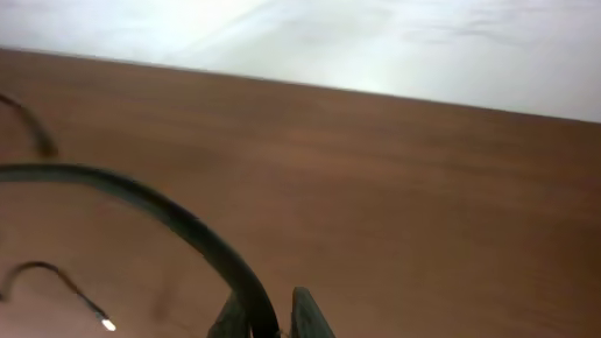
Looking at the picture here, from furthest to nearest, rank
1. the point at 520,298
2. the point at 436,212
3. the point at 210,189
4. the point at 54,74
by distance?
the point at 54,74, the point at 210,189, the point at 436,212, the point at 520,298

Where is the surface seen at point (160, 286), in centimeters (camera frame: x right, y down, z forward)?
(-18.9, 15.8, 49.8)

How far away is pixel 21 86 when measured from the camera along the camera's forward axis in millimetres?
729

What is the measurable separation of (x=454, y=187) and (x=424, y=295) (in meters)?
0.148

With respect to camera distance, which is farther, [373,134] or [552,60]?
[373,134]

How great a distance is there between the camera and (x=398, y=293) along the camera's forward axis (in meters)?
0.455

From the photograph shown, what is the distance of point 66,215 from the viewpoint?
57.2cm

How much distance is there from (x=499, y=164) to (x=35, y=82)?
33.22 inches

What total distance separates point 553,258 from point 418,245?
0.488 ft

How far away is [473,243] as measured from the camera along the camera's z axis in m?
0.470

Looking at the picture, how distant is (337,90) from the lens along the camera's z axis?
60.6 centimetres

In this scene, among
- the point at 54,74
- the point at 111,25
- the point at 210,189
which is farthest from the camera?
the point at 54,74

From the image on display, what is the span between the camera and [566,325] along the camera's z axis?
1.371 feet

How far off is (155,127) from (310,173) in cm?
28.3

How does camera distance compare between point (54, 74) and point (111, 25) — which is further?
point (54, 74)

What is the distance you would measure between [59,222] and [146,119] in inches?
8.39

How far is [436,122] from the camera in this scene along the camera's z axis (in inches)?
21.81

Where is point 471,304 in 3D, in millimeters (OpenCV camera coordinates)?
(193, 154, 439)

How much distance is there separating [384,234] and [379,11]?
275mm

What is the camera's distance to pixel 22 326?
498 millimetres

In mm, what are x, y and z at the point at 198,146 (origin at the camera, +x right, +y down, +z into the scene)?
(-163, -36, 596)

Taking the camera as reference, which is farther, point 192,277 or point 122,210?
point 122,210

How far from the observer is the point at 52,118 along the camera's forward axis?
0.674 meters
